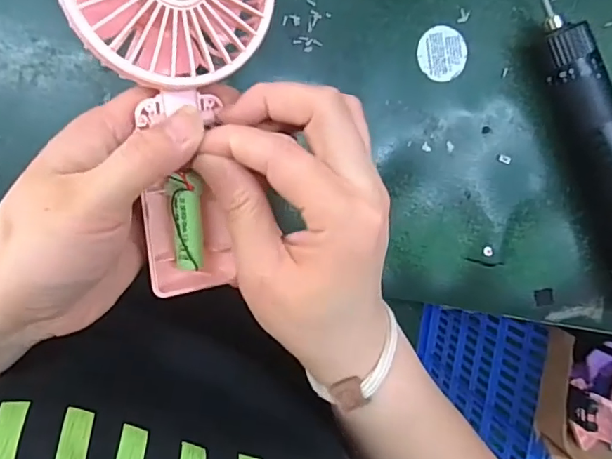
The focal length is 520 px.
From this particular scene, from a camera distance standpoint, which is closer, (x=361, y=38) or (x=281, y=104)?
(x=281, y=104)

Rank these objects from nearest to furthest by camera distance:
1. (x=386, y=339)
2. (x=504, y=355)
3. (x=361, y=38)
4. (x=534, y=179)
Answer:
1. (x=386, y=339)
2. (x=361, y=38)
3. (x=534, y=179)
4. (x=504, y=355)

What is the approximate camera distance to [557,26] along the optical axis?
0.32 meters

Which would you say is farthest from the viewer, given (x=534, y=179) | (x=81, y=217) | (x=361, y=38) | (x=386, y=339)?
(x=534, y=179)

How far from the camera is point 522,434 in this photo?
820 mm

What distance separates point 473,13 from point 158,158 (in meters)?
0.24

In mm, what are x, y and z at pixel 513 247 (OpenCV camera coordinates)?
(142, 12, 366)

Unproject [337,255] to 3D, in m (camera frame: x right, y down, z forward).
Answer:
(0.012, 0.010, 0.213)

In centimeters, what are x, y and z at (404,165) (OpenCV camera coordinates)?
(6.4, -4.2, 34.4)

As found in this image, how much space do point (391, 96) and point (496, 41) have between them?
80 mm

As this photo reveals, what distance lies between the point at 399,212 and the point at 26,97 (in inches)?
9.54

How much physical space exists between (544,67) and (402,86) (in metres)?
0.09

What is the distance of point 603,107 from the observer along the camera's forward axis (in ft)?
1.07

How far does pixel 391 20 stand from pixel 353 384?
220 mm

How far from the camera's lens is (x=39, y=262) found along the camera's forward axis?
0.20m

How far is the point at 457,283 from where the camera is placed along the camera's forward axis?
36.0cm

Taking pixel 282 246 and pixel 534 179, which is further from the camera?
pixel 534 179

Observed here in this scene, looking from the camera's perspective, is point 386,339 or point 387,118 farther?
point 387,118

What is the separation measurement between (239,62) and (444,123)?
0.556 ft

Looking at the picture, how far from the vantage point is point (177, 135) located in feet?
0.71

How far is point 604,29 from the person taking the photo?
0.35 metres

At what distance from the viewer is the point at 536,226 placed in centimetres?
36.7

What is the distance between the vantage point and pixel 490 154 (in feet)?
1.16
